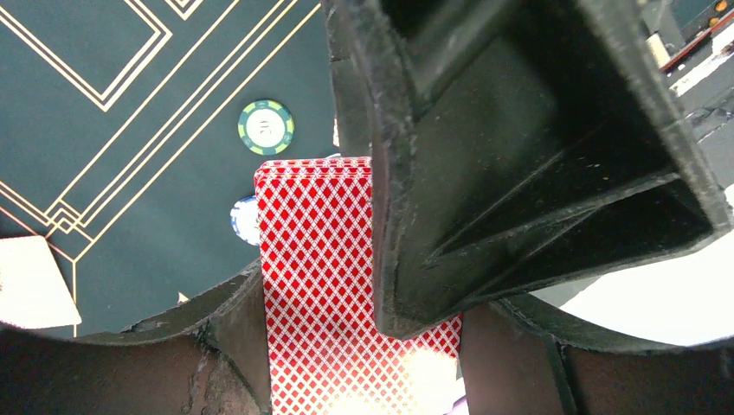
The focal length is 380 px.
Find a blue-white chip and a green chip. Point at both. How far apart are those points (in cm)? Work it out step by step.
Blue-white chip: pixel (243, 213), depth ≈ 29.2 cm
Green chip: pixel (266, 127), depth ≈ 27.7 cm
Gap across the image ≈ 6.8 cm
Depth gap = 29.2 − 27.7 = 1.5 cm
Straight-line distance = √(gap across the image² + depth gap²) = √(6.8² + 1.5²) = 7.0 cm
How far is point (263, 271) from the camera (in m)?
0.107
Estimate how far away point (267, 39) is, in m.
0.264
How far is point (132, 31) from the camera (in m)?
0.258
